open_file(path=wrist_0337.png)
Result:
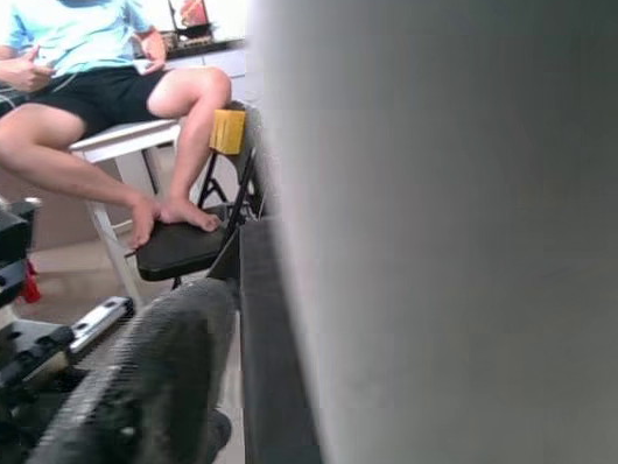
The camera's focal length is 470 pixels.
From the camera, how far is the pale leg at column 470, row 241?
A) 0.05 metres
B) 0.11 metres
A)

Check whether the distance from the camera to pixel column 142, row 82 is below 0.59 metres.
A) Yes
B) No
B)

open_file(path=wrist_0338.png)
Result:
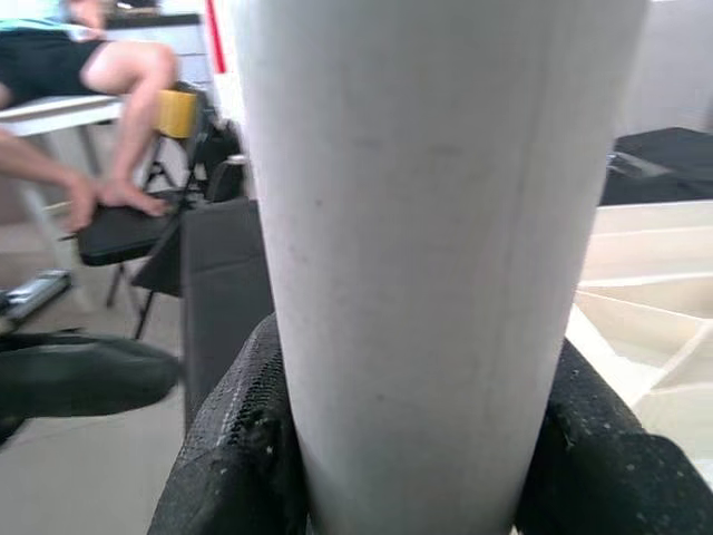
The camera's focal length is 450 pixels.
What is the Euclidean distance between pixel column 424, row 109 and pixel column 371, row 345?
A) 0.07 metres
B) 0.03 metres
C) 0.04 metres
B)

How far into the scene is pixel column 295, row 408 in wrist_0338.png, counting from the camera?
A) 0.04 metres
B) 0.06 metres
B)

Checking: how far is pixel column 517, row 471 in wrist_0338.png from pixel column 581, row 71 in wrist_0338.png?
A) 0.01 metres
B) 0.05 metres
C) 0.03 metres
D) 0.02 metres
B)

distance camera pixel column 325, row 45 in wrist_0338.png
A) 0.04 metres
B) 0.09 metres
A)

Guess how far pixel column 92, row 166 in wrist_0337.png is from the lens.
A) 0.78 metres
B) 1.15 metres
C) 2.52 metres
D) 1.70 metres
B)

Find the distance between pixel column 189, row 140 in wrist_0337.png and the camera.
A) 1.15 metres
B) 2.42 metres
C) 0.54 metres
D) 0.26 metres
A)

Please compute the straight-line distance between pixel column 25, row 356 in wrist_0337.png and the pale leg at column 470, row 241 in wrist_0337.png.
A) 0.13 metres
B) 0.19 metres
B)

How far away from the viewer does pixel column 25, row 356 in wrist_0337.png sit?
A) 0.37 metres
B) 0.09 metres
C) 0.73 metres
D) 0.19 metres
D)

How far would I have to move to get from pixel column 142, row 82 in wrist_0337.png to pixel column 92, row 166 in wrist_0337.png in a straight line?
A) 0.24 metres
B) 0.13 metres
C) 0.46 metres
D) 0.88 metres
A)

